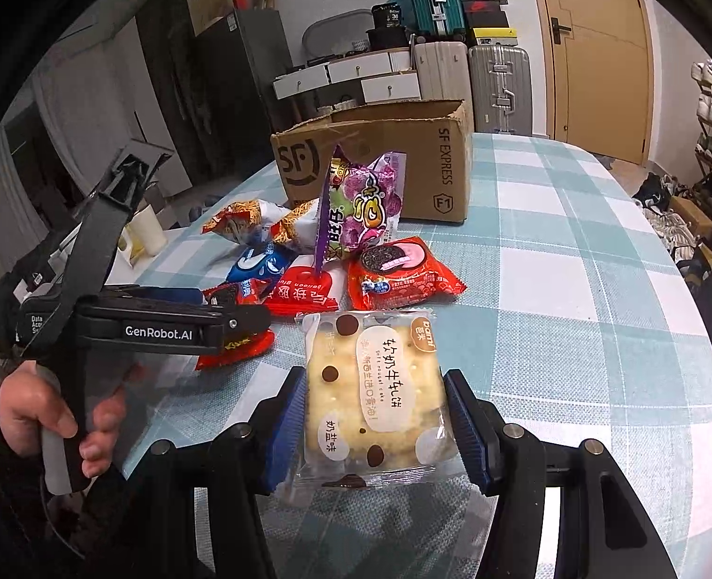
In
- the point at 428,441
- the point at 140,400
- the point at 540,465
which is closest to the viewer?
the point at 540,465

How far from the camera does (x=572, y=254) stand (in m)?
0.195

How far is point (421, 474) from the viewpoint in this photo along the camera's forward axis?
87 mm

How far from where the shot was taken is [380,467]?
8.6 cm

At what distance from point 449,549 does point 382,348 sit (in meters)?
0.101

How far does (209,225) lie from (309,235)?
4.95 inches

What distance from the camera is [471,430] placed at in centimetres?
7.3

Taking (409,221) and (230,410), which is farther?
(409,221)

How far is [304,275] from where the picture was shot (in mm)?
213

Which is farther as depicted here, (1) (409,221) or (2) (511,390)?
(1) (409,221)

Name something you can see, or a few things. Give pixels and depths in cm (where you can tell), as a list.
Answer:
- clear-wrapped cracker pack (373, 393)
- checked tablecloth (574, 280): 17.5 cm

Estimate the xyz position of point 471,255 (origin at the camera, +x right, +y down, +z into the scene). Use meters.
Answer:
(0.094, -0.029, 0.222)

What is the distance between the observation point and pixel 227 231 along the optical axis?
27.4 cm

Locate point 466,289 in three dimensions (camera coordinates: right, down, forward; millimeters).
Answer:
(73, -1, 182)

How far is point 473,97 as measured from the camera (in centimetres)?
127.6

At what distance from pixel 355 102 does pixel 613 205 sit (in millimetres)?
1851

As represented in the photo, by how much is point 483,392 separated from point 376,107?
0.365m

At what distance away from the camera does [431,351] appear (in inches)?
4.60
